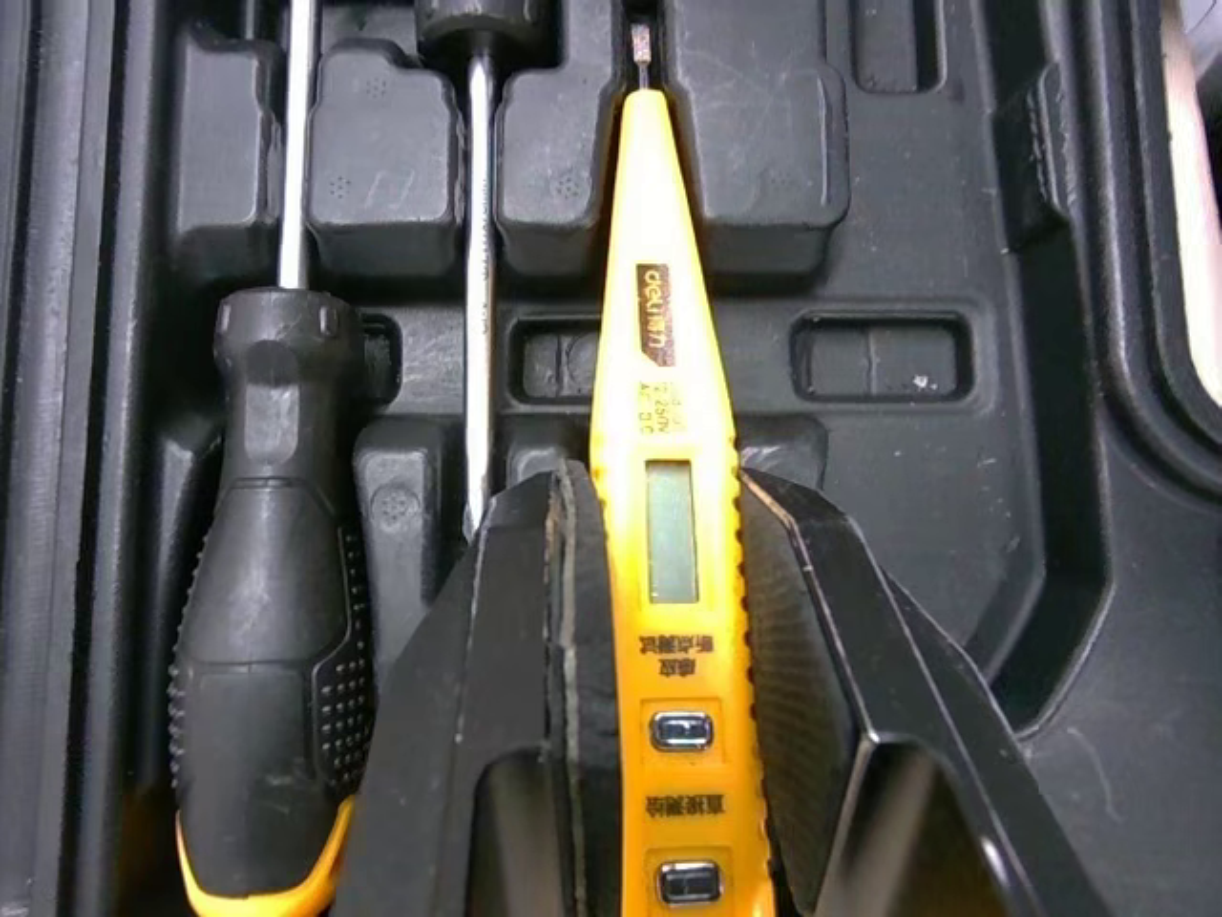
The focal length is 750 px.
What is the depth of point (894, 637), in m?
0.064
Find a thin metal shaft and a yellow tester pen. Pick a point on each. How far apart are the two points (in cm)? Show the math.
Thin metal shaft: pixel (308, 39), depth ~ 11.4 cm
Yellow tester pen: pixel (663, 459), depth ~ 9.2 cm
Offset in the image plane ~ 8.3 cm
Depth offset = 11.4 - 9.2 = 2.2 cm
Total distance = sqrt(offset in the image plane**2 + depth offset**2) = sqrt(8.3**2 + 2.2**2) = 8.6 cm
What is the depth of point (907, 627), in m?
0.065
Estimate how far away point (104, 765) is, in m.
0.098
